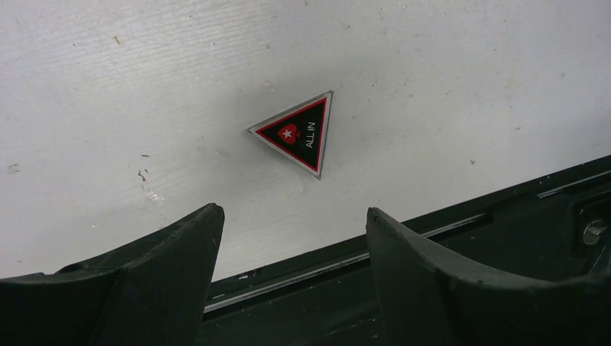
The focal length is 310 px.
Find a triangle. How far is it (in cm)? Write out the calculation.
Position in the image: (293, 131)
Edge pixels: (255, 125), (325, 135)
Apparent span = √((325 - 255)² + (135 - 125)²) = 71 px
Actual span ≈ 5.5 cm
Distance = focal length × actual span / apparent span = 310 × 5.5 / 71 = 24.0 cm
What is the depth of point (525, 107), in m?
0.275
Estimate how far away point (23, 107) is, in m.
0.205
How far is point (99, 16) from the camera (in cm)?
19.7
